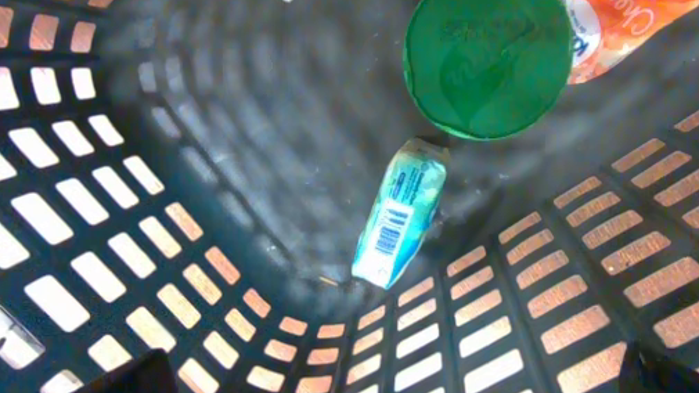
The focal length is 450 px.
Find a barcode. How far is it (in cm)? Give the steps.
Pixel: (399, 215)
Endpoints: (383, 254), (398, 211)
Span in pixels = sqrt((398 - 383)**2 + (254 - 211)**2) = 46 px
Actual span ~ 2.4 cm
Distance = focal length * actual span / span in pixels = 450 * 2.4 / 46 = 23.5 cm
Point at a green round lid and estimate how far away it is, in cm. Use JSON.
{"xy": [489, 50], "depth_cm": 17.3}
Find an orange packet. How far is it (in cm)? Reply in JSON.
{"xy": [636, 3], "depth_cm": 21.3}
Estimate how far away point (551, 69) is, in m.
0.173
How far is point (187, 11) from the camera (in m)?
0.252
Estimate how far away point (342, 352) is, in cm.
26.7
